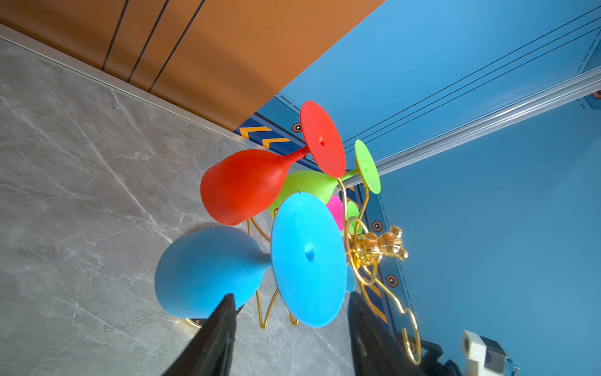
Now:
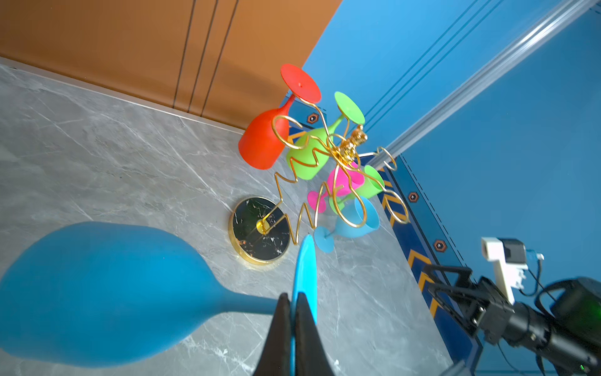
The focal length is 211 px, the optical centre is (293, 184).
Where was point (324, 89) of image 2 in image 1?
[322, 100]
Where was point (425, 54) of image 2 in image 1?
[435, 94]
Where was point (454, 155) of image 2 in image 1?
[425, 198]
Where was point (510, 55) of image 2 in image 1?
[500, 118]
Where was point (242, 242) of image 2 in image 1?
hidden
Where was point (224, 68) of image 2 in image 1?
[197, 38]
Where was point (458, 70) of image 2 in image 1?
[454, 117]
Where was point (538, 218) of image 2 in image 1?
[483, 281]
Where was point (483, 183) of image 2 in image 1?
[445, 233]
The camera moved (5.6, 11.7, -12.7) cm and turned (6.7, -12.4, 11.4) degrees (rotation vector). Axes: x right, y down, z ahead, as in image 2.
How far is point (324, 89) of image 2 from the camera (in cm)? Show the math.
Same point in image 1: (322, 100)
Lens distortion: small, but non-square pixels can throw off triangulation
Depth ≈ 65.6 cm
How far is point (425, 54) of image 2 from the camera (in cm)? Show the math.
Same point in image 1: (435, 94)
Lens distortion: small, but non-square pixels can throw off triangulation
Depth ≈ 63.3 cm
